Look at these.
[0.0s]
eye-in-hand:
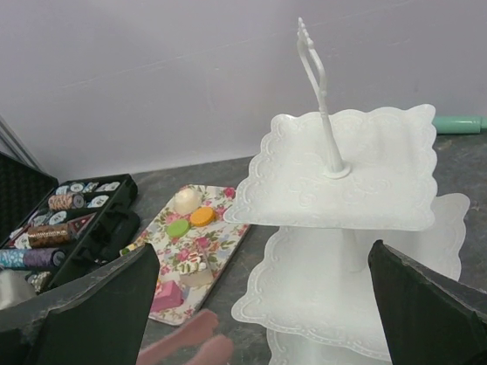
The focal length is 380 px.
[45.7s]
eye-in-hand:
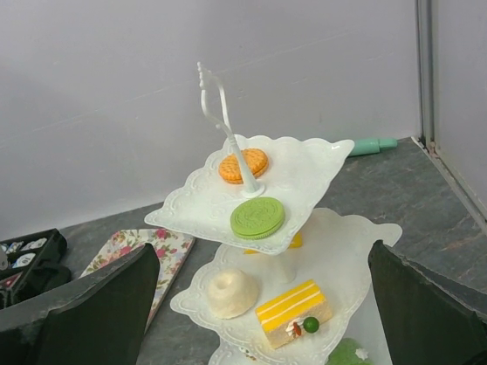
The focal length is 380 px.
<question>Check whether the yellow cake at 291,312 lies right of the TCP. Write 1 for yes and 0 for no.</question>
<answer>1</answer>
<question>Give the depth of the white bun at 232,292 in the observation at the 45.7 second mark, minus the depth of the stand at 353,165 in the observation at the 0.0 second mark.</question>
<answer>3.1 in.</answer>
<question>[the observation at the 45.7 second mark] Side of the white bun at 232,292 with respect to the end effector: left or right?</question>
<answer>Left.</answer>
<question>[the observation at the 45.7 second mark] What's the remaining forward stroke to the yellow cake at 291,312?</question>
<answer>Roughly 2.5 in.</answer>
